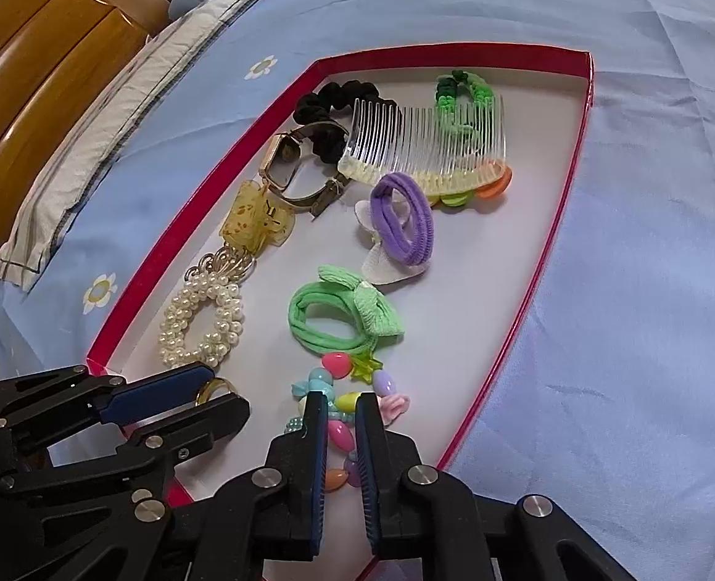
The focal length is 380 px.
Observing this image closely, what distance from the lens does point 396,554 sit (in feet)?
0.213

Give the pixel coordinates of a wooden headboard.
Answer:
(4, 67)

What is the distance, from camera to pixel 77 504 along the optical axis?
80 mm

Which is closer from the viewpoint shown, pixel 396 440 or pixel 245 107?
pixel 396 440

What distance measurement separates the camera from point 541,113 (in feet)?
0.574

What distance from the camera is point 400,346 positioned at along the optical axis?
0.148 meters

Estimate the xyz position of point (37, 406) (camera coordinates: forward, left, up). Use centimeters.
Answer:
(11.6, 13.8, -4.9)

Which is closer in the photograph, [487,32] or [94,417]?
[94,417]

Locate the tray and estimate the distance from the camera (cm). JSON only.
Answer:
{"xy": [479, 293], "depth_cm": 14.5}

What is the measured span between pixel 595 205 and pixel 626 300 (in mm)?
47

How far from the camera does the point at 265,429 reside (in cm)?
15.4

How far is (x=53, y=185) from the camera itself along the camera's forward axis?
17.66 inches

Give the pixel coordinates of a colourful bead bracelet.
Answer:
(346, 385)

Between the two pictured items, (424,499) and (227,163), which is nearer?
(424,499)

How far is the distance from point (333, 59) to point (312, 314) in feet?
0.714

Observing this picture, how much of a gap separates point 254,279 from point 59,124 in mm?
938

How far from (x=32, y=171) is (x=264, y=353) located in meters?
0.950

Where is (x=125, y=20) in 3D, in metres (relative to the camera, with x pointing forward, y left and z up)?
(0.718, 0.634, 0.777)

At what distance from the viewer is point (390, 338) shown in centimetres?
15.2

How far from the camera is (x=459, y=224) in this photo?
16.5 cm
